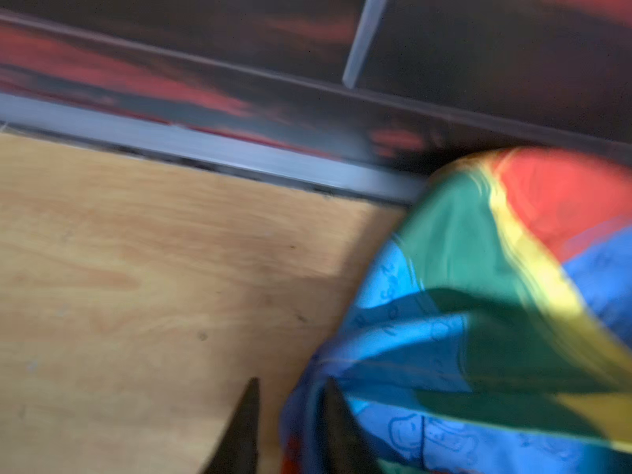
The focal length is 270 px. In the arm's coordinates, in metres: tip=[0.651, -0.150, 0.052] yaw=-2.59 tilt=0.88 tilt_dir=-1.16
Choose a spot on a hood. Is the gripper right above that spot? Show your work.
Hood: at (493, 287)
Going straight down, the gripper lands at: (270, 379)
Error right in the image ~ 0.119 m
Error up in the image ~ 0.041 m
Image right, in the arm's axes = (cos(yaw), sin(yaw)) = (cos(-2.59), sin(-2.59)) = (-0.852, -0.524)
Image up, in the arm's axes = (-sin(yaw), cos(yaw)) = (0.524, -0.852)
Move = error right * image right + error up * image up = 0.119 * (-0.852, -0.524) + 0.041 * (0.524, -0.852) = (-0.080, -0.097) m
Goal = tip + move = (0.651, -0.150) + (-0.080, -0.097) = (0.571, -0.247) m
Length of the move = sqrt((-0.080)**2 + (-0.097)**2) = 0.126 m
Lined up (within 0.02 m)? 0.126 >= 0.02, so no
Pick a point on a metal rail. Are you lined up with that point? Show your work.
Metal rail: at (186, 143)
Going straight down, the gripper lands at: (270, 379)
Error right in the image ~ -0.054 m
Error up in the image ~ 0.125 m
Image right, in the arm's axes = (cos(yaw), sin(yaw)) = (cos(-2.59), sin(-2.59)) = (-0.852, -0.524)
Image up, in the arm's axes = (-sin(yaw), cos(yaw)) = (0.524, -0.852)
Move = error right * image right + error up * image up = -0.054 * (-0.852, -0.524) + 0.125 * (0.524, -0.852) = (0.112, -0.078) m
Goal = tip + move = (0.651, -0.150) + (0.112, -0.078) = (0.763, -0.228) m
Length of the move = sqrt(0.112**2 + (-0.078)**2) = 0.136 m
Lined up (within 0.02 m)? 0.136 >= 0.02, so no
